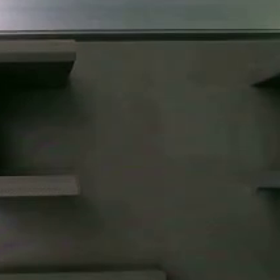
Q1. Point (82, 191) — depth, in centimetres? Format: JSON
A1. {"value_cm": 16.6}

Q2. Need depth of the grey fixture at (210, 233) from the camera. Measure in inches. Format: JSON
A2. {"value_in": 6.8}

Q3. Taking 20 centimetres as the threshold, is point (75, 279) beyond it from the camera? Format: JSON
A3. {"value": false}

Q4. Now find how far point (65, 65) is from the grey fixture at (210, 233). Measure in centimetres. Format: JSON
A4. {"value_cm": 7.6}

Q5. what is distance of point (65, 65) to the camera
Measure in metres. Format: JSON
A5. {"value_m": 0.134}

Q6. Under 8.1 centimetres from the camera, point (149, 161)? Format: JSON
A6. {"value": false}

